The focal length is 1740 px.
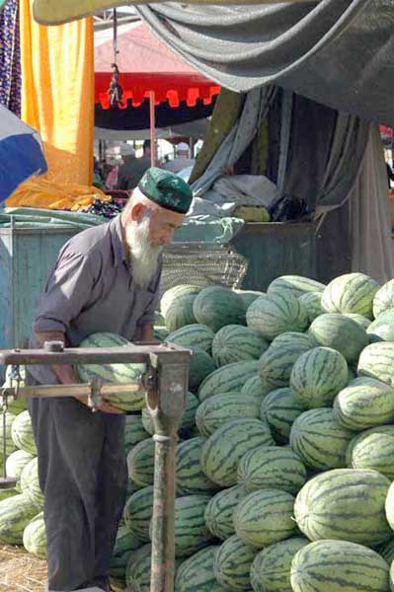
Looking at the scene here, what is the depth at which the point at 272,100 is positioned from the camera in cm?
1639

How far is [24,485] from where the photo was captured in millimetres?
8604

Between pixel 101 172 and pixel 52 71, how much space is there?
12.9m

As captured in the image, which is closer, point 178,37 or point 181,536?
point 181,536

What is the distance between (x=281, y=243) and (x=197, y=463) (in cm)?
754

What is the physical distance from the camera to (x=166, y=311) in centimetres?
942

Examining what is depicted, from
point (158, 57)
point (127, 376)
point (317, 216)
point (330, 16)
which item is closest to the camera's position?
point (127, 376)

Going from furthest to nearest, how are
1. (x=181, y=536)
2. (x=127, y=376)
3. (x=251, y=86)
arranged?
(x=251, y=86), (x=181, y=536), (x=127, y=376)

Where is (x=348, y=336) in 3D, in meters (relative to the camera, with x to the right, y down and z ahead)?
(0.69, 0.19, 7.98)

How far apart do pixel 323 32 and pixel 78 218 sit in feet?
11.2

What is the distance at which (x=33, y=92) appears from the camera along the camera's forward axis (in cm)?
1563

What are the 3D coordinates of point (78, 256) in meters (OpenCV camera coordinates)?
(-0.47, -0.16, 6.96)

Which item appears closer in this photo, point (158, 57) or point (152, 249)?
point (152, 249)

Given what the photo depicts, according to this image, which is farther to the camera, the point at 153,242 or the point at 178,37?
the point at 178,37

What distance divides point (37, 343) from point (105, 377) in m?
0.66

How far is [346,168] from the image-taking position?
15932mm

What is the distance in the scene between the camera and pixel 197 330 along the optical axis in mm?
8907

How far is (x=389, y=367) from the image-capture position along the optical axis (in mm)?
7562

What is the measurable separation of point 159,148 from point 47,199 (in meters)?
25.2

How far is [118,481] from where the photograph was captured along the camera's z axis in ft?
24.6

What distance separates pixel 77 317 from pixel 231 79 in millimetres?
4756

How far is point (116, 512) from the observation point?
24.8 feet

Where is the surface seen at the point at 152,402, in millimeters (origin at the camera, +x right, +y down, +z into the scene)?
(-127, 302, 4958)
